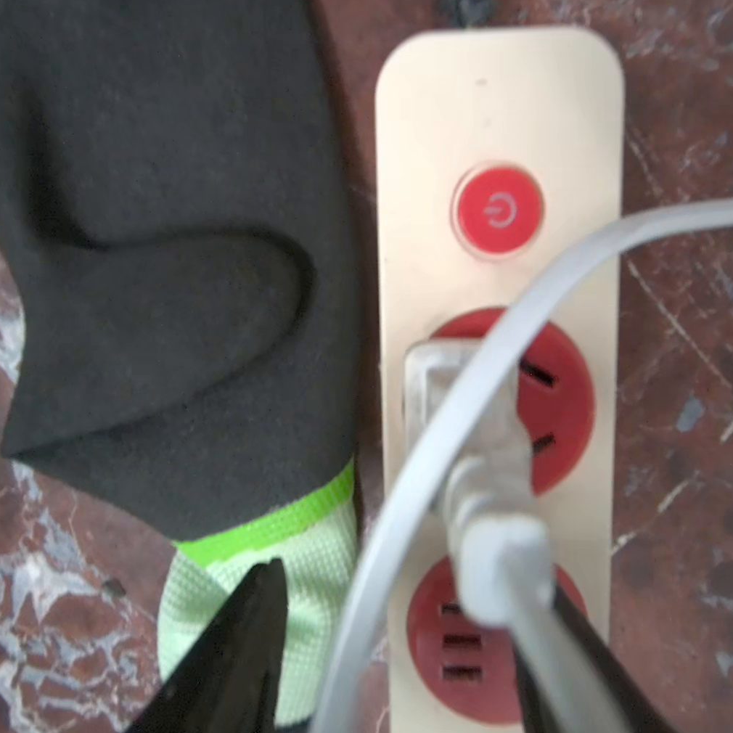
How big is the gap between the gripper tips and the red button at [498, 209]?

Approximately 7.0 cm.

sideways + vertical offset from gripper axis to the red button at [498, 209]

Right 1.9 cm, up 6.2 cm.

